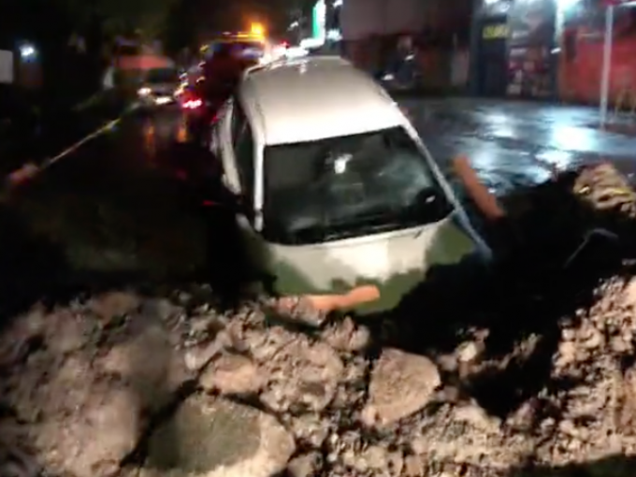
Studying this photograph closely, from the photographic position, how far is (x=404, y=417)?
534 centimetres

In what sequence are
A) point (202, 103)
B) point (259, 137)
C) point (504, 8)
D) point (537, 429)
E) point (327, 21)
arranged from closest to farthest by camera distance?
point (537, 429) → point (259, 137) → point (202, 103) → point (504, 8) → point (327, 21)

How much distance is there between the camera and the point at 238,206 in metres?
7.95

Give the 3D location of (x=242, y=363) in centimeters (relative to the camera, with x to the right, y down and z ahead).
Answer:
(-39, 65, 545)

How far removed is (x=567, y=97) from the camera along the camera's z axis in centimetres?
3166

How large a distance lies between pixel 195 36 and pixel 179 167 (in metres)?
49.9

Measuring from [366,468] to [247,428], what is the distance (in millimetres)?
597

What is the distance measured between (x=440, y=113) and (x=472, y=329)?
21.0 meters

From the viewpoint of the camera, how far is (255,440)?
4964 mm

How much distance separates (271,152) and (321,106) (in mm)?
545

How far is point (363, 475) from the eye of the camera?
16.0ft

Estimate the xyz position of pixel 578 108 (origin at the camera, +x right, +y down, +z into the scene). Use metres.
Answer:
(7.29, -3.63, 28.95)

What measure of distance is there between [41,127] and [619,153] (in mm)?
15316

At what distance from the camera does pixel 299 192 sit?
7.43 meters

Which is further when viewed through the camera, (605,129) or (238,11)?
(238,11)

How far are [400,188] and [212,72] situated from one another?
13632 mm

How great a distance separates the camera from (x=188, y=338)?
5662mm

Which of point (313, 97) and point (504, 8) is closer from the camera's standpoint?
point (313, 97)

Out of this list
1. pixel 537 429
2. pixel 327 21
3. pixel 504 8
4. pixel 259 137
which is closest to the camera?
pixel 537 429

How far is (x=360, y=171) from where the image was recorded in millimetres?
7484

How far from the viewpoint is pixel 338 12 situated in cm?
5142

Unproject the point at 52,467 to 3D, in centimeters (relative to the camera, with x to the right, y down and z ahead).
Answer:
(-127, 110, 502)

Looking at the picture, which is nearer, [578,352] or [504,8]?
[578,352]
